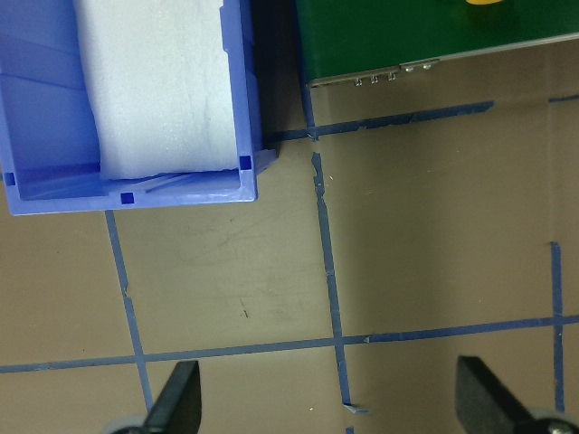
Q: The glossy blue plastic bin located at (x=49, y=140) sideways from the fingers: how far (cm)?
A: Should be 22.3 cm to the left.
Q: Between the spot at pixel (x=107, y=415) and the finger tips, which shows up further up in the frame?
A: The finger tips are further up in the frame.
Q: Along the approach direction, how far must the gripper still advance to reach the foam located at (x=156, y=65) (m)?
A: Roughly 0.260 m ahead of the tips.
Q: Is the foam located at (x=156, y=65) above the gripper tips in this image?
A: Yes.
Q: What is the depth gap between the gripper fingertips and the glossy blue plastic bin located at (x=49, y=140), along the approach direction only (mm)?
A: 212 mm.
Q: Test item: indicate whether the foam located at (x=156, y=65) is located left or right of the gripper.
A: Should be left.
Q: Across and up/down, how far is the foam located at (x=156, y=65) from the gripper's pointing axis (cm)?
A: It's 14.4 cm to the left and 17.5 cm up.
